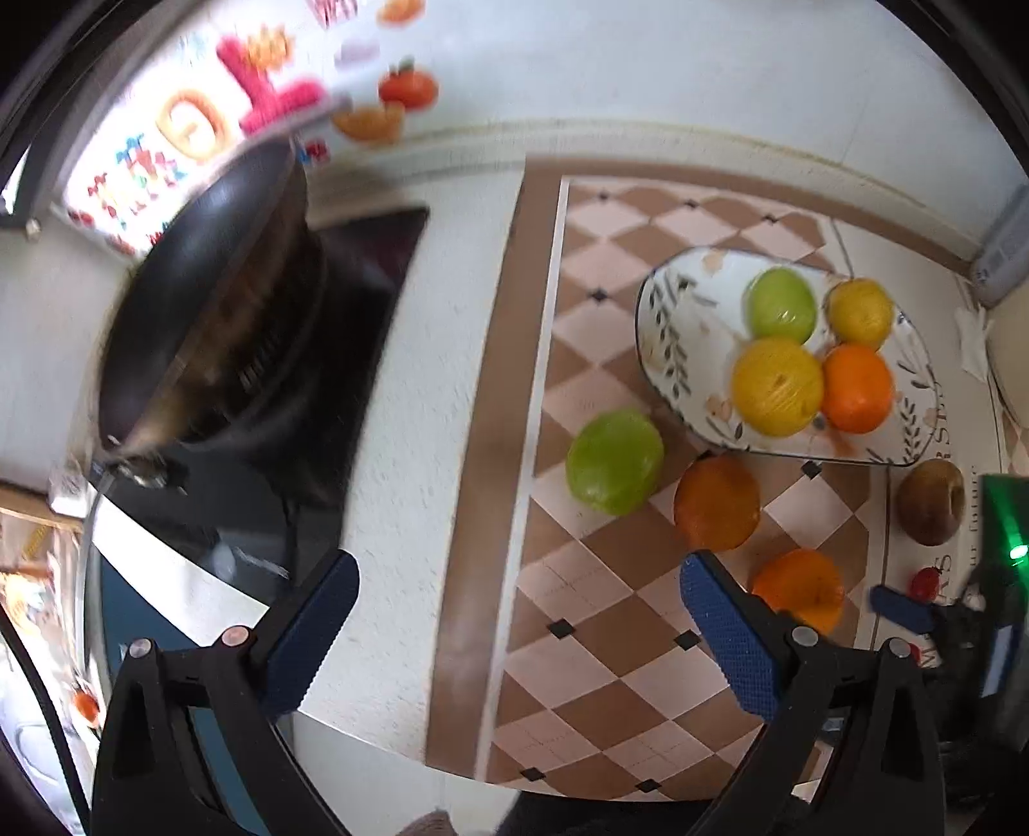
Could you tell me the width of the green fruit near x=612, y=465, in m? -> 0.051
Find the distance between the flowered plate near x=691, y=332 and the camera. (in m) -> 0.256
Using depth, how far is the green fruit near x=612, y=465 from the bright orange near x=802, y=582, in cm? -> 13.3
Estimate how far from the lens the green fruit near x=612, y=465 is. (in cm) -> 20.5
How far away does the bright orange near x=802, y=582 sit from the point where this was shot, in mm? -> 168
